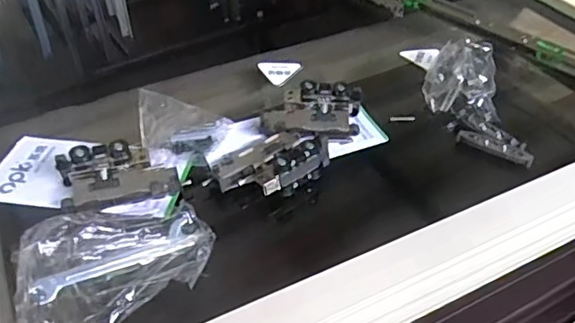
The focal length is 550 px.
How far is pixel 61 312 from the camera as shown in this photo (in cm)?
35.2

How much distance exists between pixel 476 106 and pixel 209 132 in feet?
0.83

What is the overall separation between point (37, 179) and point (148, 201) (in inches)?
3.95

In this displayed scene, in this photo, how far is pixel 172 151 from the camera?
486 mm

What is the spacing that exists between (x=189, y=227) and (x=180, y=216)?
0.035 feet

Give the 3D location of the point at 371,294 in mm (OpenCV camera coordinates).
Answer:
(81, 128, 532)

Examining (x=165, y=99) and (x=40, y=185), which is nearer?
(x=40, y=185)

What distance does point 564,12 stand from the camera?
0.69 metres

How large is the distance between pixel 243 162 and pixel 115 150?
10.3 centimetres

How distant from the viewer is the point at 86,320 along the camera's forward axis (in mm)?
354

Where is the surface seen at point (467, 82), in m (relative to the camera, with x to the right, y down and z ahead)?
(0.182, -0.080, 0.551)

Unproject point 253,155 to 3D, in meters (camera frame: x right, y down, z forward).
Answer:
(-0.028, -0.005, 0.466)

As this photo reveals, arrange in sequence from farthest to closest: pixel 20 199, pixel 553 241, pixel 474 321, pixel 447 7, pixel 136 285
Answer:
pixel 474 321
pixel 447 7
pixel 553 241
pixel 20 199
pixel 136 285

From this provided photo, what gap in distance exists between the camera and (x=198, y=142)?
494 mm

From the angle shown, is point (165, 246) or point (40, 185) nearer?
point (165, 246)

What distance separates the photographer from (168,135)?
49.4 cm

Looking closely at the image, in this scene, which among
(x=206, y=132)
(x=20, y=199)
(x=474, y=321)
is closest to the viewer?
(x=20, y=199)

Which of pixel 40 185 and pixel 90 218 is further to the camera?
pixel 40 185

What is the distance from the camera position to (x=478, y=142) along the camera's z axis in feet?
1.60

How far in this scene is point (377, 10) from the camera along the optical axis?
26.95 inches

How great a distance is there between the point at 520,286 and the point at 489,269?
0.21 meters

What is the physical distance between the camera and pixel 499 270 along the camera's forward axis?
0.56 metres

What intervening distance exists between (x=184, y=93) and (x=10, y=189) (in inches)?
7.84
